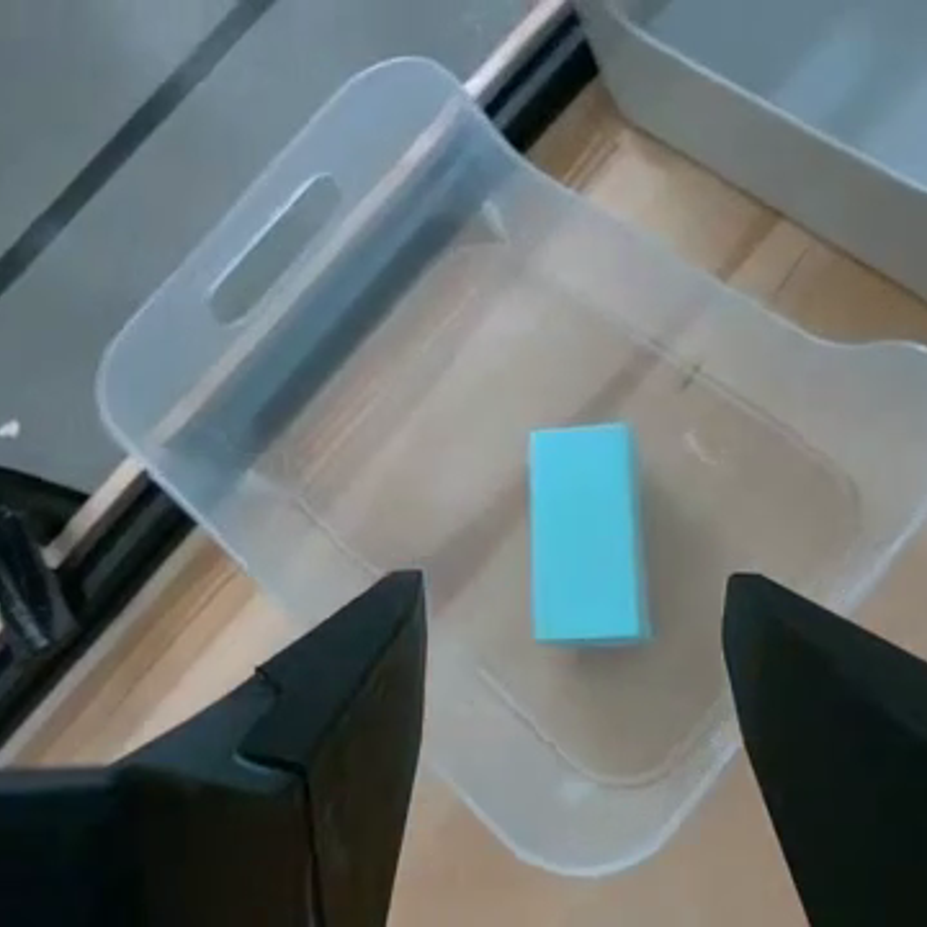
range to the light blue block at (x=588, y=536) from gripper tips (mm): 119
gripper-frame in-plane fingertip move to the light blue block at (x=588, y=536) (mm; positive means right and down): (8, 39)
